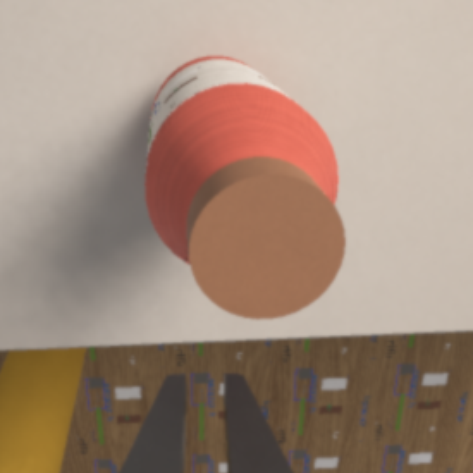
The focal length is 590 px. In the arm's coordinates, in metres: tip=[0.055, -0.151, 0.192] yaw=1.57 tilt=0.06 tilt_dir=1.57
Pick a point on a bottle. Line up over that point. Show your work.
Bottle: at (250, 203)
Spot straight below the gripper: (182, 181)
Error right in the image ≈ 0.009 m
Error up in the image ≈ 0.033 m, ignoring height (the point only appears below the landing spot because of the viewpoint)
Image right, in the arm's axes = (cos(yaw), sin(yaw)) = (cos(1.57), sin(1.57)) = (0.001, 1.000)
Image up, in the arm's axes = (-sin(yaw), cos(yaw)) = (-1.000, 0.001)
Move = error right * image right + error up * image up = 0.009 * (0.001, 1.000) + 0.033 * (-1.000, 0.001) = (-0.033, 0.009) m
Target = tip + move = (0.055, -0.151) + (-0.033, 0.009) = (0.022, -0.142) m
Distance to move = sqrt((-0.033)^2 + 0.009^2) = 0.034 m
Lined up to begin with (within 0.02 m)? 0.034 >= 0.02, so no
